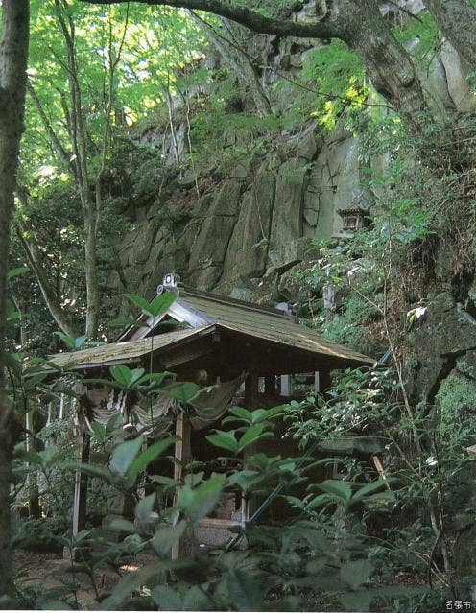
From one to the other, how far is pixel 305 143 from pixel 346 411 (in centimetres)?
1296

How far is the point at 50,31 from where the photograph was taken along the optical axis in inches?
376

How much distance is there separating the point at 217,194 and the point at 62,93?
714cm

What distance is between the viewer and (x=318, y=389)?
23.5 ft

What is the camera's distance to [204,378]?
6012mm

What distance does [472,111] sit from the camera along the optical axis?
739 centimetres

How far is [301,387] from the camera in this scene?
10.5 metres

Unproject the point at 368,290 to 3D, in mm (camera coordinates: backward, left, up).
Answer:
(-7398, -1728, 217)

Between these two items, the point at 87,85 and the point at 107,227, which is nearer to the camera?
the point at 87,85

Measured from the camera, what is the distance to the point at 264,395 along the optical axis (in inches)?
278

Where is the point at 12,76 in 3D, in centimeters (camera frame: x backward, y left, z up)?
(-180, 73, 75)

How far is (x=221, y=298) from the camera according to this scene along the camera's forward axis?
23.7ft

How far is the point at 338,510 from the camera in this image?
4.93 meters

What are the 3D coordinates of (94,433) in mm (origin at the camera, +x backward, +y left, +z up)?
(-1702, 439, -387)

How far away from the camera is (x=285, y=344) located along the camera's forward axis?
5.91 m

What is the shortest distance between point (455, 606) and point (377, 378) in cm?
215

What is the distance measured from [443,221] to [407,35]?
4079mm

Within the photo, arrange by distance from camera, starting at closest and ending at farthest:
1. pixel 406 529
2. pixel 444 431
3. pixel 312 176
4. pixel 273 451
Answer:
pixel 406 529
pixel 444 431
pixel 273 451
pixel 312 176

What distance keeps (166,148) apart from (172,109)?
4.44ft

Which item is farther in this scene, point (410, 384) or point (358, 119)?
point (358, 119)

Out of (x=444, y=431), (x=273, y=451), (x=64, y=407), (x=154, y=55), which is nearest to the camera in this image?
(x=444, y=431)

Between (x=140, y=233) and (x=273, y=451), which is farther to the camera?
(x=140, y=233)

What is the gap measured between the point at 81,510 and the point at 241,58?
560 inches
